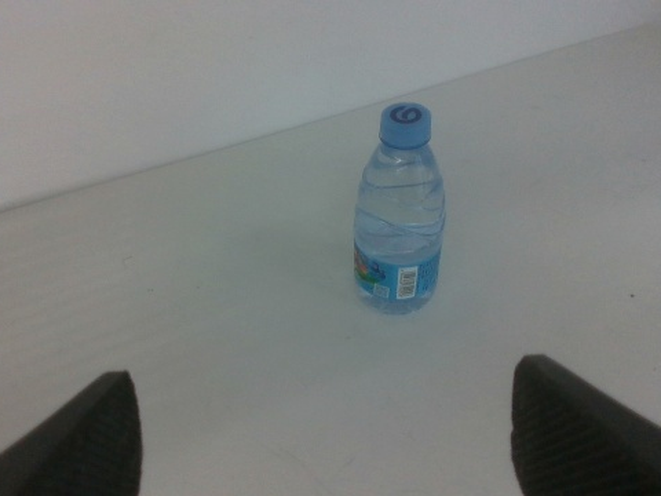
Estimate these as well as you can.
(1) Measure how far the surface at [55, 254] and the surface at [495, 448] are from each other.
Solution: Close to 40 centimeters.
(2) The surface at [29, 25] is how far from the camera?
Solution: Somewhere near 49 centimeters.
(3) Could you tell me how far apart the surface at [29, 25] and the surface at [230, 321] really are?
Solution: 28 centimeters
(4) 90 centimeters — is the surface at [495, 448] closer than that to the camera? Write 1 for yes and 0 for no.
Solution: 1
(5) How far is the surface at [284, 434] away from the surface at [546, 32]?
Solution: My estimate is 58 centimeters.
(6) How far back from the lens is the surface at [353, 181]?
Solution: About 62 centimeters from the camera.
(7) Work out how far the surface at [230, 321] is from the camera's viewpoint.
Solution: It's about 49 centimeters away.
